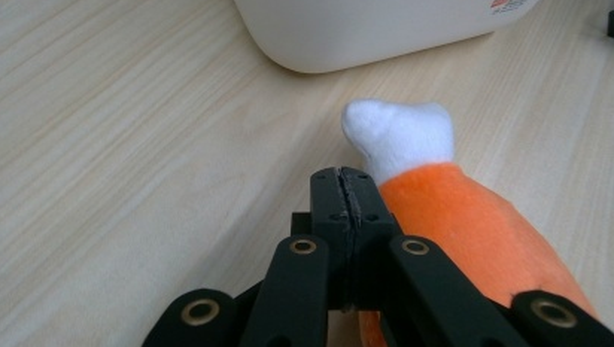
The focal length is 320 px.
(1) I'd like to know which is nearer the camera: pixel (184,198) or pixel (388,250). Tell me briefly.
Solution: pixel (388,250)
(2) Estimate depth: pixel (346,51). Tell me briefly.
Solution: 15.1 centimeters or so.
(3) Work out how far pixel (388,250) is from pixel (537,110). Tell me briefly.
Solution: My estimate is 16.3 centimeters.
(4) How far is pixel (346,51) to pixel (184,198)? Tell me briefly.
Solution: About 9.9 centimeters.
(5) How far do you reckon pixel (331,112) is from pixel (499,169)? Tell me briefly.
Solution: Roughly 9.0 centimeters in a straight line.
